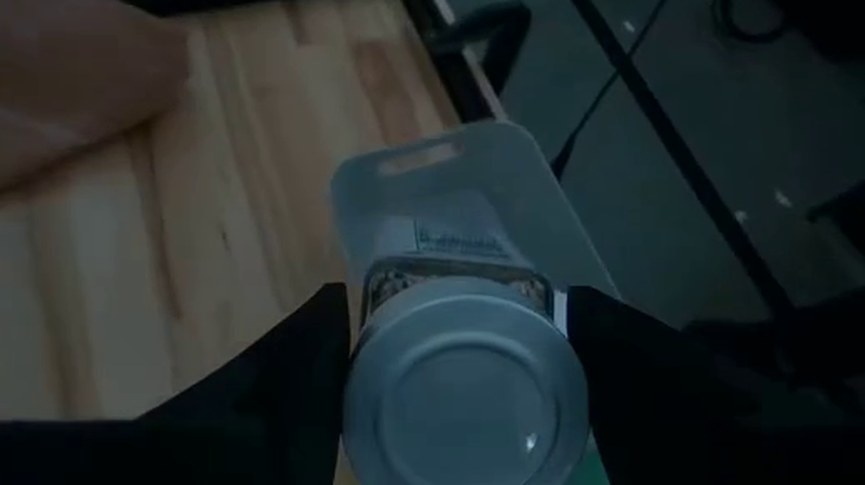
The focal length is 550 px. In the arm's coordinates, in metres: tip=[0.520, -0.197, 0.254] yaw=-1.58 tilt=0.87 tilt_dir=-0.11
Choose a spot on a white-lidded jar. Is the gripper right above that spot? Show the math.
White-lidded jar: pixel (460, 388)
Where the gripper would land: (470, 307)
Offset right in the image ≈ -0.005 m
Offset up in the image ≈ -0.018 m
Image right, in the arm's axes = (cos(yaw), sin(yaw)) = (cos(-1.58), sin(-1.58)) = (-0.009, -1.000)
Image up, in the arm's axes = (-sin(yaw), cos(yaw)) = (1.000, -0.009)
Move = offset right * image right + offset up * image up = -0.005 * (-0.009, -1.000) + (-0.018) * (1.000, -0.009) = (-0.018, 0.005) m
Goal = tip + move = (0.520, -0.197) + (-0.018, 0.005) = (0.502, -0.192) m
Length of the move = sqrt((-0.018)^2 + 0.005^2) = 0.019 m
Lined up (within 0.02 m)? 0.019 < 0.02, so yes
